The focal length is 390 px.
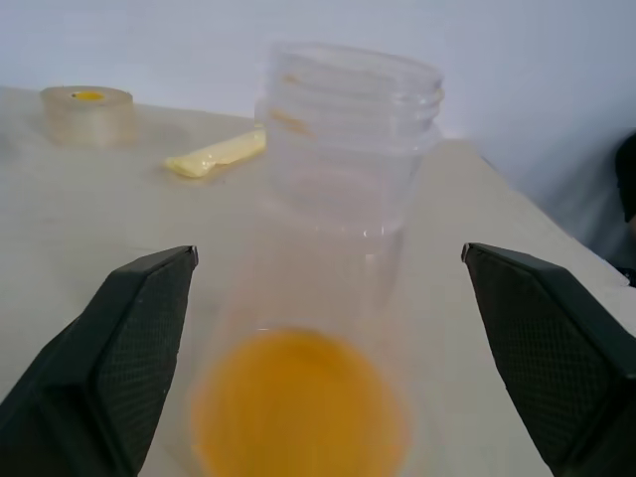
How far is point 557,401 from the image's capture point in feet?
0.217

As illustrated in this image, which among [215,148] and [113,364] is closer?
[113,364]

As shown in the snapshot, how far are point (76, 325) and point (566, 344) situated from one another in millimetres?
80

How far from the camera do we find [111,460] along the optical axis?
61mm

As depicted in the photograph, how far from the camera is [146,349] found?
70mm

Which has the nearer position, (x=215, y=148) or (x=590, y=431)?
(x=590, y=431)

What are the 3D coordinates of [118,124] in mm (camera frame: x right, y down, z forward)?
(-240, -140, 481)

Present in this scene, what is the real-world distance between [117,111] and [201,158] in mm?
134

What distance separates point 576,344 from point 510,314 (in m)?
0.018

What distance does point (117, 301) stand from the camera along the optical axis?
0.218 feet

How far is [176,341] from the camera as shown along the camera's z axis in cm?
8.7

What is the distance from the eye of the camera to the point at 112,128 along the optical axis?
0.479m

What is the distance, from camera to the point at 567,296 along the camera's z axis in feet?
0.223

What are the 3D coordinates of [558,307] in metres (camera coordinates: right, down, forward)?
(0.042, 0.012, 0.066)

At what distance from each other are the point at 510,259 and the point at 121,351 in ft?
0.252

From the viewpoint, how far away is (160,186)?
16.43 inches

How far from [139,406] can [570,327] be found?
0.243 ft

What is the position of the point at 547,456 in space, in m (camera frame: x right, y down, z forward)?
(0.042, 0.039, 0.070)

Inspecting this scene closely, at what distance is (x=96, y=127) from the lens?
472 millimetres

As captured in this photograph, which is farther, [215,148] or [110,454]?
[215,148]
